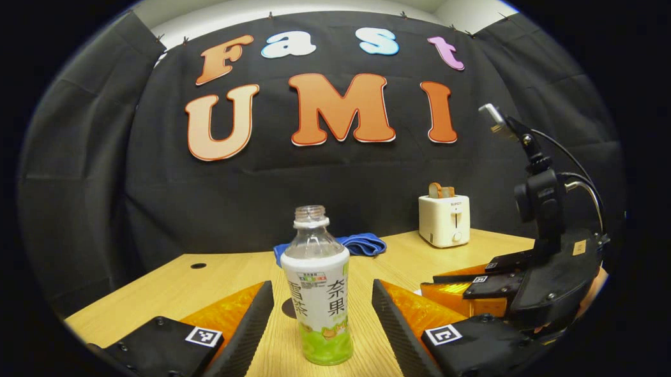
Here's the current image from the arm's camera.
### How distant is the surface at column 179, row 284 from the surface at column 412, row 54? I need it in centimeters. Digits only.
125.5

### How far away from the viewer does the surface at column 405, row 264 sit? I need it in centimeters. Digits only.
45.3

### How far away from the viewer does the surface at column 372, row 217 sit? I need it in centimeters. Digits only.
69.3

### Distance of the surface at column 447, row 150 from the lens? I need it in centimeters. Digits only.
67.9

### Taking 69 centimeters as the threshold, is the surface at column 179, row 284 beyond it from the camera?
No.

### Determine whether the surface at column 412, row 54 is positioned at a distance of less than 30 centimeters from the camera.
No.

